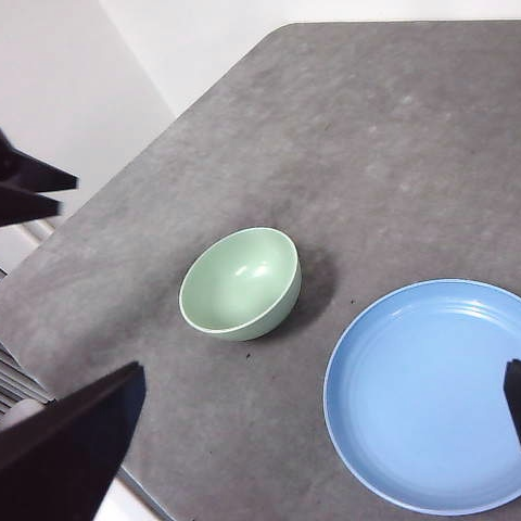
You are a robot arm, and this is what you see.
[INFO] the plate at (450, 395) distance along gripper axis: 0.234 m
[INFO] the plate L/R of the gripper: Right
